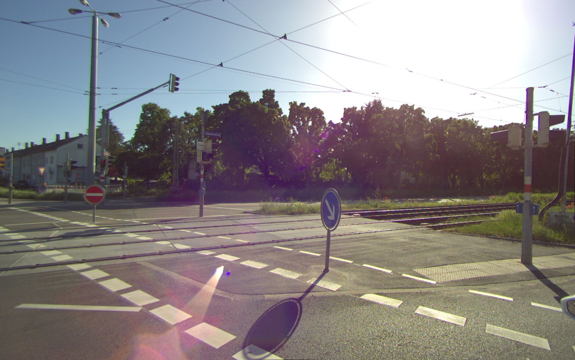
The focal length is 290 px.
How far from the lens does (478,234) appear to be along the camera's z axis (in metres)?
8.33

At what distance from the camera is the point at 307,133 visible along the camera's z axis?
4319cm

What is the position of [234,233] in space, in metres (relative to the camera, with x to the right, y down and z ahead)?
(-1.50, 1.33, 7.99)

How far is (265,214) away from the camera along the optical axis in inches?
487

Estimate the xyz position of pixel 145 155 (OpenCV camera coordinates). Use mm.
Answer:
(-16371, -2882, 33601)

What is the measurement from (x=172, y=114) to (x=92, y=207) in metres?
47.6

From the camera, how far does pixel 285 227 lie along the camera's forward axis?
8997 millimetres

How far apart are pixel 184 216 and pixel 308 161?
37324mm

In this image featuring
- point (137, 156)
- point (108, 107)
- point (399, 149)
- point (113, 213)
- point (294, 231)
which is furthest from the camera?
point (399, 149)

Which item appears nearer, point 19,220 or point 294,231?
point 294,231

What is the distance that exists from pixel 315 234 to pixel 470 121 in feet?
166

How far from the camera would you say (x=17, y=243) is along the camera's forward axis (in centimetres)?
651

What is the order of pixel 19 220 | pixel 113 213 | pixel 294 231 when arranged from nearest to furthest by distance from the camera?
pixel 294 231 < pixel 19 220 < pixel 113 213

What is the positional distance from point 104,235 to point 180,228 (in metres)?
1.92

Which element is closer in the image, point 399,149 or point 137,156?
point 137,156

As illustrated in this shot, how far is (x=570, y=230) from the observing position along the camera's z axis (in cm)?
777

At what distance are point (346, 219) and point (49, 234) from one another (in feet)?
29.3

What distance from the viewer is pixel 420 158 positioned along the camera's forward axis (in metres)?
44.6

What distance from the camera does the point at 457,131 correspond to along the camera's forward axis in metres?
51.8

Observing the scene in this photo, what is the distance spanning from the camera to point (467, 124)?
49.0 metres

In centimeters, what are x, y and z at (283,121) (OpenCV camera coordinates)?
(-70, -649, 3258)

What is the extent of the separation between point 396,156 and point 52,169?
57304mm

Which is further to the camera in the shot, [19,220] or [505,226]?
[19,220]
